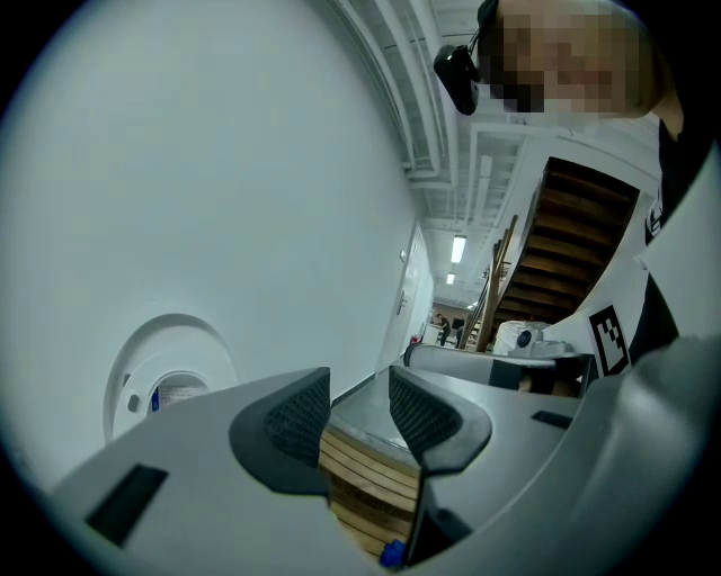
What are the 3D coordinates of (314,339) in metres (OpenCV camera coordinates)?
(-0.231, 0.274, 0.843)

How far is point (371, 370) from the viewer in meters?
1.70

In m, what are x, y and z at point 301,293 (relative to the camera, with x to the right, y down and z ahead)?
(-0.251, 0.030, 0.713)

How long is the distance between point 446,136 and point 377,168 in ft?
2.20

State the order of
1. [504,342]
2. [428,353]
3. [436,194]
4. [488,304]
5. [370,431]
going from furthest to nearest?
1. [488,304]
2. [436,194]
3. [504,342]
4. [370,431]
5. [428,353]

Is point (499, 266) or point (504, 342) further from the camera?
point (499, 266)

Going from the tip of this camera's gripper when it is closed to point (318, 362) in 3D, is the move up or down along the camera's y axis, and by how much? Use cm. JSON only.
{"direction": "down", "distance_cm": 38.1}

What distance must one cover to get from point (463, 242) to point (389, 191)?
189.3 cm

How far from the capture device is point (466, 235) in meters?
2.42

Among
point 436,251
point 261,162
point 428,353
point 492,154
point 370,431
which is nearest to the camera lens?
point 428,353

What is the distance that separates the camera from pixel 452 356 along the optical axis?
0.09 m

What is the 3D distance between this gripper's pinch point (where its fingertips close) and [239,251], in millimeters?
534

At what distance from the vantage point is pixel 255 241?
49.4 cm

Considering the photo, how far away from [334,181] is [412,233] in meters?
1.48

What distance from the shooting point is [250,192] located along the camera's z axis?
43.9cm

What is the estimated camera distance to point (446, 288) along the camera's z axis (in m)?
3.48

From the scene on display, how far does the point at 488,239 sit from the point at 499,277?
63.6 centimetres

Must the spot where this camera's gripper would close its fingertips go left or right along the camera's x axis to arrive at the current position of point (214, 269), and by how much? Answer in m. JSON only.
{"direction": "left", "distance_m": 0.416}

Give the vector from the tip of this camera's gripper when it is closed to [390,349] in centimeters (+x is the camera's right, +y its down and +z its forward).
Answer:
(38.7, 76.9, 201.3)

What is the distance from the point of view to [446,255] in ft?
10.08

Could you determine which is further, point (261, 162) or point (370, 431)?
point (370, 431)

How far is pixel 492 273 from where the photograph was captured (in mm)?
2199

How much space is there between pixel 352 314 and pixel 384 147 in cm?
123.8

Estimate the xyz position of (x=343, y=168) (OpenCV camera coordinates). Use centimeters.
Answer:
(-8.4, -59.6, 75.9)

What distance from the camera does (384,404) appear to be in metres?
1.38

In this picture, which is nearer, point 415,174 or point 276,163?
point 276,163

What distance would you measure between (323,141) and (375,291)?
1075 millimetres
